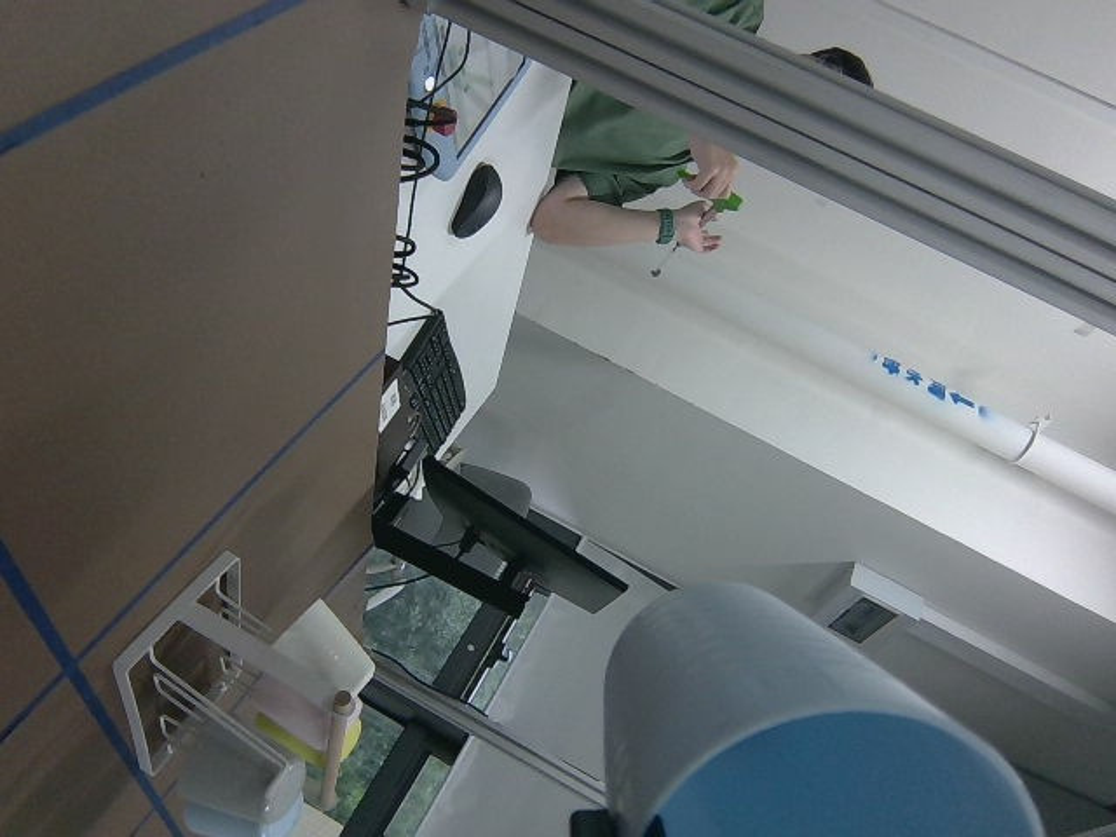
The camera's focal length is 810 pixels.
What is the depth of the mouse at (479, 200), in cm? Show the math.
True size ≈ 10.6 cm
Opposite edges: (464, 238), (494, 167)
Size in the image = √((494 − 464)² + (238 − 167)²) = 77 px
Distance from the camera = focal length × true size / size in the image = 810 × 10.6 / 77 = 111.5 cm
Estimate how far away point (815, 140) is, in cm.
48.1
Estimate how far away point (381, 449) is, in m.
1.11
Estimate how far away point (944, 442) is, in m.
2.54
